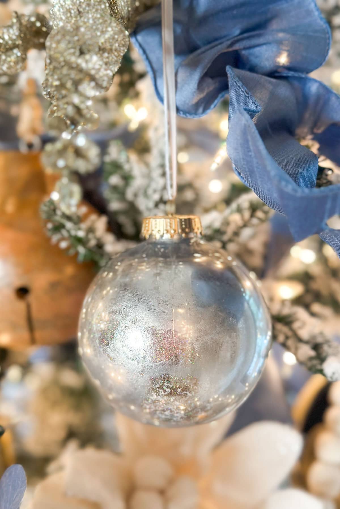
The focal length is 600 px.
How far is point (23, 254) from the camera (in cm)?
33.1
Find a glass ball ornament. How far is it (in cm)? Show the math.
Position in the image: (174, 327)
Edges: (164, 217), (184, 425)
Apparent span = sqrt((184 - 164)^2 + (425 - 217)^2) = 209 px
Actual span ≈ 8.3 cm
Depth = focal length * actual span / apparent span = 600 * 8.3 / 209 = 23.8 cm
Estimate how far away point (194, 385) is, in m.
0.23
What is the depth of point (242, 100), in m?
0.23
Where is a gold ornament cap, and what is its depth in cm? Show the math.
Position in the image: (171, 227)
Edges: (142, 228), (201, 226)
Apparent span = sqrt((201 - 142)^2 + (228 - 226)^2) = 59 px
Actual span ≈ 2.5 cm
Depth = focal length * actual span / apparent span = 600 * 2.5 / 59 = 25.4 cm
